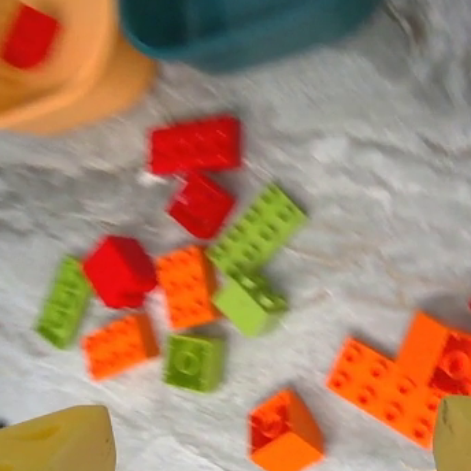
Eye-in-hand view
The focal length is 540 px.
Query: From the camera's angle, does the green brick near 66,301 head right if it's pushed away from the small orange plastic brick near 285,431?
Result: no
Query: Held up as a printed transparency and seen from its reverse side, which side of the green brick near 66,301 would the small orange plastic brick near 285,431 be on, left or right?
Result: left
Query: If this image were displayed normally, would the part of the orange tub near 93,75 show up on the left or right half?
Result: left
